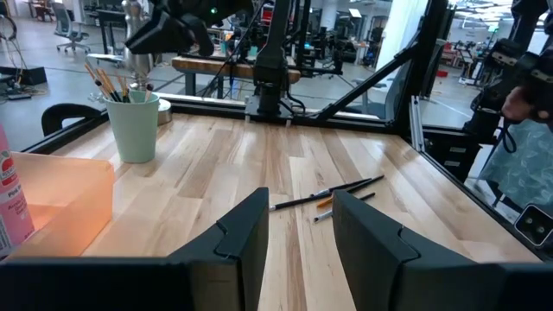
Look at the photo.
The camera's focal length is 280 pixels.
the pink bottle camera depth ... 10.2 inches
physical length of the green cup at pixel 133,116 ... 4.9 inches
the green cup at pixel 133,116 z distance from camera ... 17.1 inches
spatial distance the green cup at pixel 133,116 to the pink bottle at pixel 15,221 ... 8.5 inches
